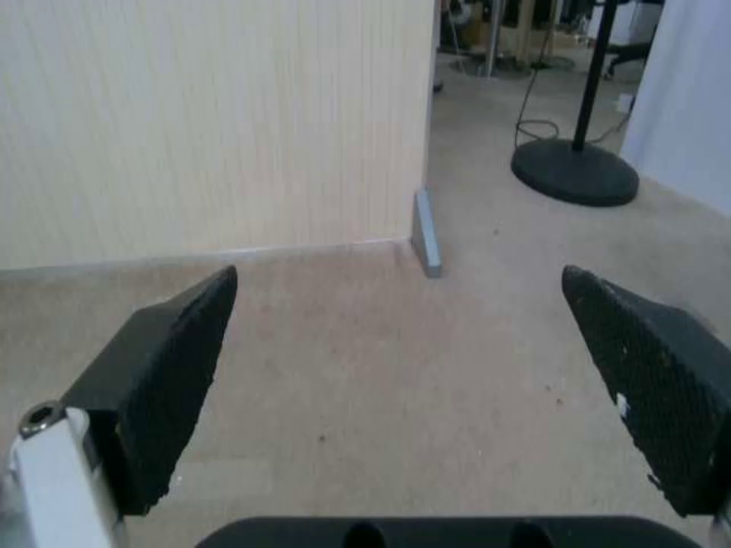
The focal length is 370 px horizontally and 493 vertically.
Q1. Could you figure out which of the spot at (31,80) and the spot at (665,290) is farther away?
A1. the spot at (665,290)

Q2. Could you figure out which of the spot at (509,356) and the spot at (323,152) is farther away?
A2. the spot at (323,152)

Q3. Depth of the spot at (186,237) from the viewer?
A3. roughly 89.4 cm

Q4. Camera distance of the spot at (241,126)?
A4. roughly 79.7 cm

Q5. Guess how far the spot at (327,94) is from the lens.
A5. roughly 79.3 cm

